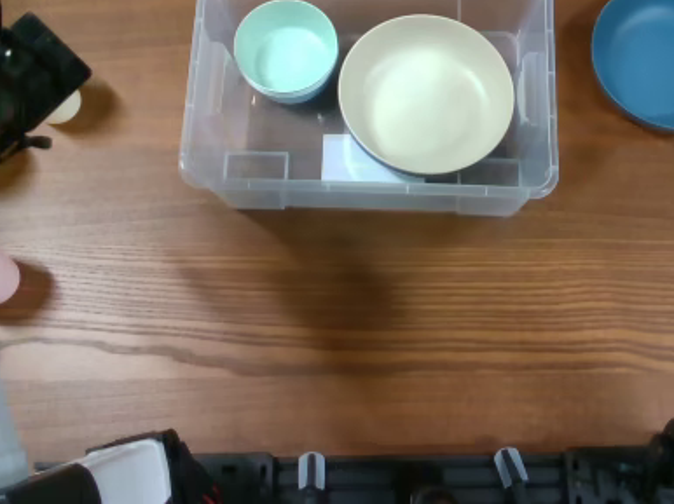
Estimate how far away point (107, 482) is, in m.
0.565
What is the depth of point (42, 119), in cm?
60.8
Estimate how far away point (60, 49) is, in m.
0.620
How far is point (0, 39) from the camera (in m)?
0.589
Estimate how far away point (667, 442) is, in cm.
71.1
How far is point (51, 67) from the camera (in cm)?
62.0
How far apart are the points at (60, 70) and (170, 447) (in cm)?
33.6
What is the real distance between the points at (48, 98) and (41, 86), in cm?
1.0
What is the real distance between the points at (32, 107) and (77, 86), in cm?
4.0
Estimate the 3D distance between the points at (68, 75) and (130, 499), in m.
0.329
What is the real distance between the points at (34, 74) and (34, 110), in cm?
2.7
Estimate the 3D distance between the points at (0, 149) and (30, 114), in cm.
3.4
